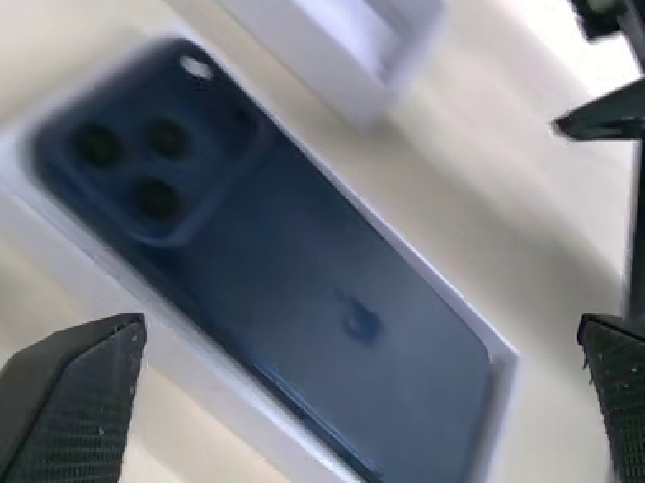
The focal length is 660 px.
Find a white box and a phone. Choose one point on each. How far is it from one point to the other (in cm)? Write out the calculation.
White box: pixel (10, 196), depth ≈ 15.3 cm
Phone: pixel (167, 160), depth ≈ 17.5 cm
Gap across the image ≈ 3.5 cm
Depth gap = 17.5 - 15.3 = 2.2 cm
Distance = sqrt(gap across the image^2 + depth gap^2) = sqrt(3.5^2 + 2.2^2) = 4.1 cm
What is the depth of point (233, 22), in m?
0.254
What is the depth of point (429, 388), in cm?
20.5
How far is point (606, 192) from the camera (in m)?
0.391
